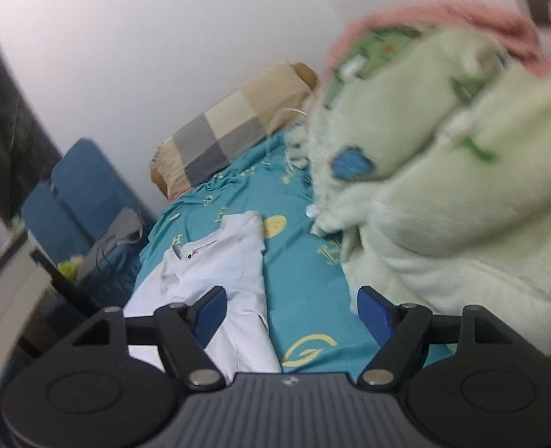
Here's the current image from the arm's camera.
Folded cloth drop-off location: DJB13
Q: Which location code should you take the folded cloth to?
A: DJB13
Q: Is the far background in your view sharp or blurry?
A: Blurry
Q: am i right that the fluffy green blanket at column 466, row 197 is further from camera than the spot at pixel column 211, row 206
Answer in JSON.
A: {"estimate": false}
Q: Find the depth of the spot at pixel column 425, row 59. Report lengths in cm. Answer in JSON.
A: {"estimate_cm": 24.5}
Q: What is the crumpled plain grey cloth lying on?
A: The grey cloth is lying on a patterned sheet.
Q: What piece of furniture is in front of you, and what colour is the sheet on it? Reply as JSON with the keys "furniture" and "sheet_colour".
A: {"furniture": "bed", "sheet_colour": "teal"}
